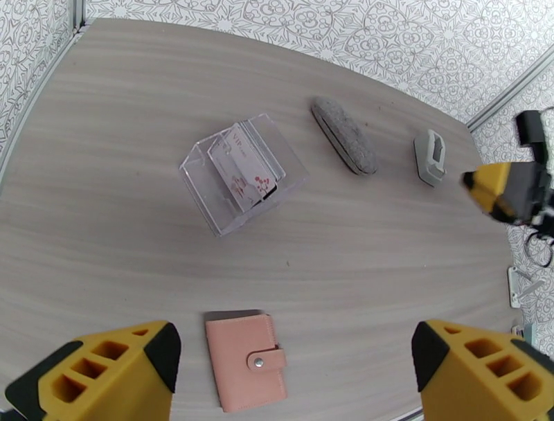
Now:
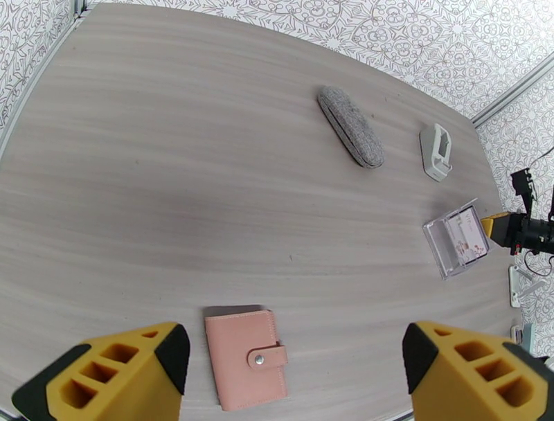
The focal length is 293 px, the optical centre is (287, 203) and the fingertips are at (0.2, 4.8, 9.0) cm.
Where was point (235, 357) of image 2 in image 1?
[235, 360]
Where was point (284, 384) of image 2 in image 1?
[284, 386]
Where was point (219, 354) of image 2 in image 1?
[219, 357]
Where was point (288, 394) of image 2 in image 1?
[288, 396]
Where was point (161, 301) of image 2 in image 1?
[163, 307]
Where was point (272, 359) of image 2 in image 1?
[271, 361]
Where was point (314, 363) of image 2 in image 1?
[313, 366]
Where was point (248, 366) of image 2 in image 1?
[247, 369]
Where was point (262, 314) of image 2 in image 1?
[260, 318]
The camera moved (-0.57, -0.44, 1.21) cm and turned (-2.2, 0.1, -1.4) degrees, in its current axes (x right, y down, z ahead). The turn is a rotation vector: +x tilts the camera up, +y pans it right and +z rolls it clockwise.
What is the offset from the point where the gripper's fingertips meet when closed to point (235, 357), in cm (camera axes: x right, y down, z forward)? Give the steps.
Match in image 1: (235, 360)
Lens distortion: small
Corrected for the turn = (235, 360) rotated by (2.2, -0.1, 1.4) degrees = (232, 345)
Disparity in y = 345 − 357 = -12 px
Pixels from centre = 345 − 203 = 142 px
Depth = (focal length × move down − pixels from centre × move ahead) / disparity = (293 × (-0.44) − 142 × 1.21) / (-12) = (-128.92 − 171.82) / (-12) = -300.74 / (-12) = 25.1 cm
Right of the camera ≈ -5.0 cm
Down from the camera ≈ 15.1 cm
Offset = (right, down, depth) − fingertips = (-5.0, 15.1, 25.1) − (0.2, 4.8, 9.0) = (-5.2, 10.3, 16.1) cm
Between the fingers? no
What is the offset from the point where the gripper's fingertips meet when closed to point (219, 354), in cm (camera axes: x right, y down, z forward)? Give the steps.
Match in image 1: (219, 357)
Lens distortion: too large to triangulate
Estimated depth ≈ 25.3 cm
Right of the camera ≈ -6.7 cm
Down from the camera ≈ 14.9 cm
Offset = (right, down, depth) − fingertips = (-6.7, 14.9, 25.3) − (0.2, 4.8, 9.0) = (-6.9, 10.1, 16.3) cm
Between the fingers? no
